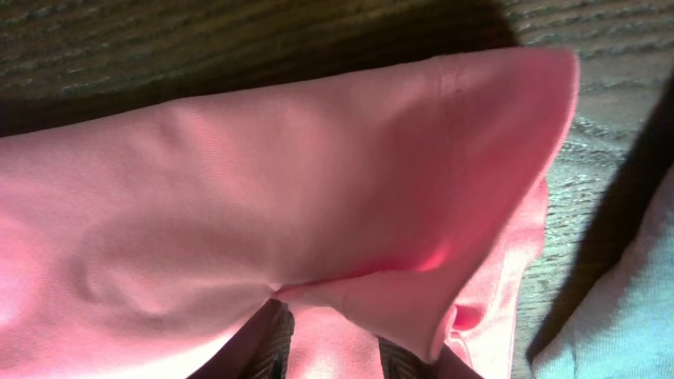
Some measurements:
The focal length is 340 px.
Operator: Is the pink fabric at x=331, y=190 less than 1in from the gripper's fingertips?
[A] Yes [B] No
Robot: B
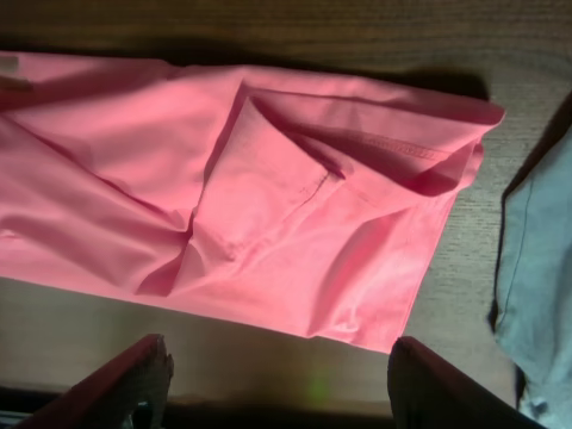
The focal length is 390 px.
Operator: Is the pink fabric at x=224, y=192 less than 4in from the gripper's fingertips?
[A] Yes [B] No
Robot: B
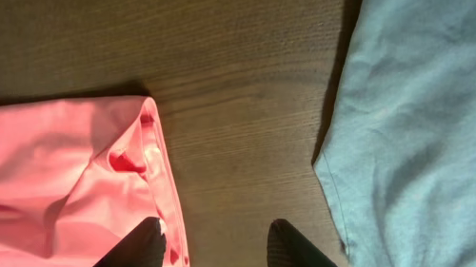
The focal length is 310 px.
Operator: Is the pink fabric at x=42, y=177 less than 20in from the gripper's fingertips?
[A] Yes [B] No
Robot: A
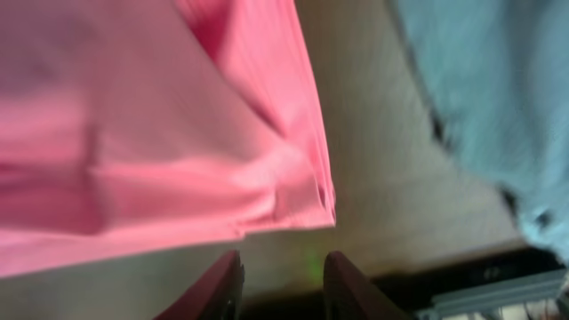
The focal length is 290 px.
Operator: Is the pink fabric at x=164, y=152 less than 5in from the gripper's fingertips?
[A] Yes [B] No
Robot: A
